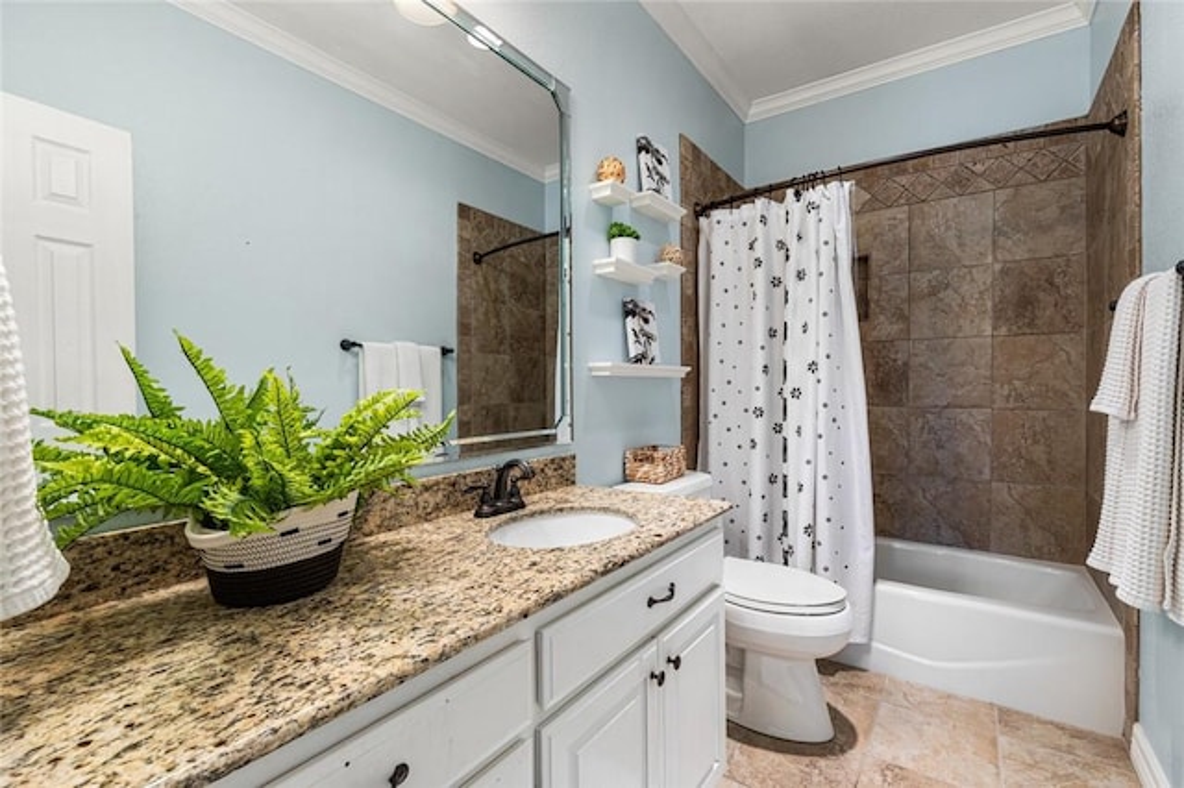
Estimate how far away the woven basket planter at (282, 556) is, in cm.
76.4
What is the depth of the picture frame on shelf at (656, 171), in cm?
204.9
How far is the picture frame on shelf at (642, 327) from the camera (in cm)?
199.1
